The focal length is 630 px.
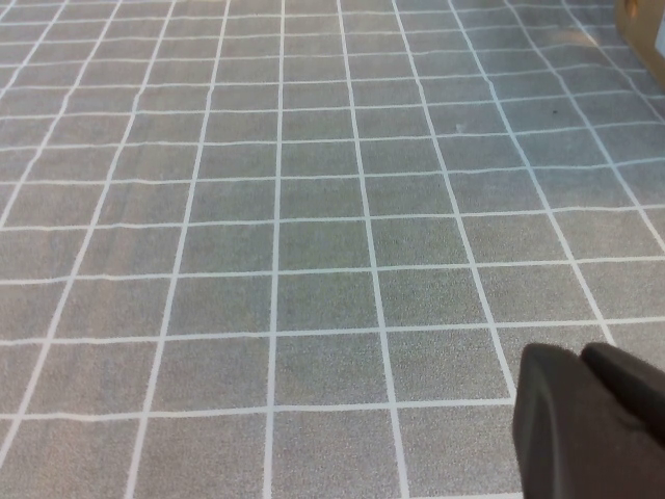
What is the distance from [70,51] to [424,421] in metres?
0.410

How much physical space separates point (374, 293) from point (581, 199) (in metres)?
0.136

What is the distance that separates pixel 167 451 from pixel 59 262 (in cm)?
12.8

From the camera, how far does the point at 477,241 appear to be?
0.322 meters

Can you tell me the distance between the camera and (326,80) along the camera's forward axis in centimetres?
45.3

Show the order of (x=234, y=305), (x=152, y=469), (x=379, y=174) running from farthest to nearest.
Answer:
(x=379, y=174) → (x=234, y=305) → (x=152, y=469)

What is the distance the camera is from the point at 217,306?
0.957 feet

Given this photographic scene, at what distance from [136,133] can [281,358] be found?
0.209 metres

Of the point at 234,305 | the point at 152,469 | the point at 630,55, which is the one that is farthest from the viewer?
the point at 630,55

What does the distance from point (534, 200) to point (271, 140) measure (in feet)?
0.530

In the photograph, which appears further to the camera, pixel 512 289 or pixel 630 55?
pixel 630 55

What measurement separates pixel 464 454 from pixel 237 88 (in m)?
0.308

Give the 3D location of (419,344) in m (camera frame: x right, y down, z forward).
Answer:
(0.039, 0.035, 0.272)

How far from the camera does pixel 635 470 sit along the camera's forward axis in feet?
0.227

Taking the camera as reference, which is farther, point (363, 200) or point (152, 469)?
point (363, 200)

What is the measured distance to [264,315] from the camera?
0.941ft

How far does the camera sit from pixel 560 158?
375mm

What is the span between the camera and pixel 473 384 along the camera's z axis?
0.257 metres

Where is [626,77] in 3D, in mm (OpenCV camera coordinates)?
(208, -130, 445)

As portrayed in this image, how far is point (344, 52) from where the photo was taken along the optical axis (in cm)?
48.5

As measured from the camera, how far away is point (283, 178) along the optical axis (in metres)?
0.366

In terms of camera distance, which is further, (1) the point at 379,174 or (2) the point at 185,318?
(1) the point at 379,174

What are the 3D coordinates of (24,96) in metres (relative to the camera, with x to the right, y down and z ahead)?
(-0.211, -0.116, 0.441)
